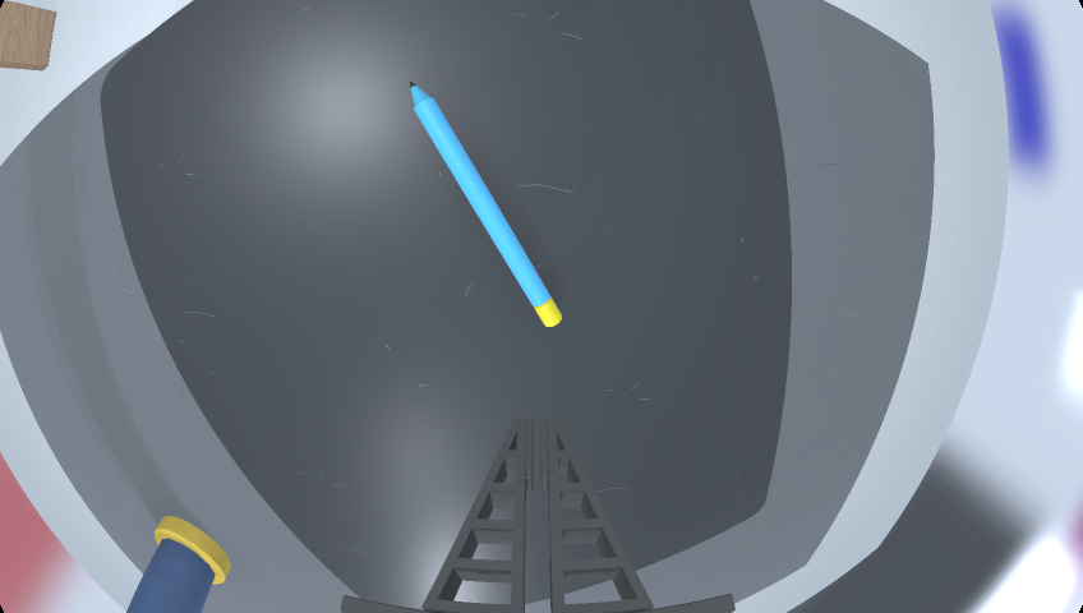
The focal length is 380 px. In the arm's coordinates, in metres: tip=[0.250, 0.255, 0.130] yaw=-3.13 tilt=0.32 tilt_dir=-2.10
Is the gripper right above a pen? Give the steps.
Pen: pixel (484, 206)
Going straight down, the gripper lands at: (512, 340)
Error right in the image ≈ -0.013 m
Error up in the image ≈ 0.075 m
Image right, in the arm's axes = (cos(yaw), sin(yaw)) = (cos(-3.13), sin(-3.13)) = (-1.000, -0.012)
Image up, in the arm's axes = (-sin(yaw), cos(yaw)) = (0.012, -1.000)
Move = error right × image right + error up × image up = -0.013 × (-1.000, -0.012) + 0.075 × (0.012, -1.000) = (0.014, -0.075) m
New position = tip + move = (0.250, 0.255) + (0.014, -0.075) = (0.264, 0.180) m
Distance to move = √(0.014² + (-0.075)²) = 0.076 m
Lined up (within 0.02 m)? 0.076 ≥ 0.02, so no
